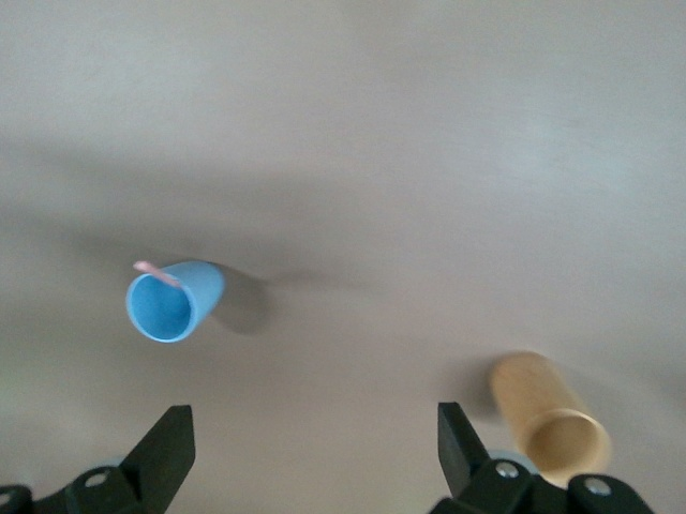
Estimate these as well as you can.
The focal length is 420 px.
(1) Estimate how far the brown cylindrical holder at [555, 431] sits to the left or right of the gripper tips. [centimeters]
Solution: For the brown cylindrical holder: 24.2 cm to the right.
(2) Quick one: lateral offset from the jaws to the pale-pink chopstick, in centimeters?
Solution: Estimate: 19.7 cm to the left.
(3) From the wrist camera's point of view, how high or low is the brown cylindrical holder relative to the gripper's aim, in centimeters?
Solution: Go 16.0 cm down.
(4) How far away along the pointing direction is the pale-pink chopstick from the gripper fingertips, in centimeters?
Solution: Around 27.3 cm to go.
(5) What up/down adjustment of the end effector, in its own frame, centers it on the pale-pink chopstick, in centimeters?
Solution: Jog 2.0 cm up.
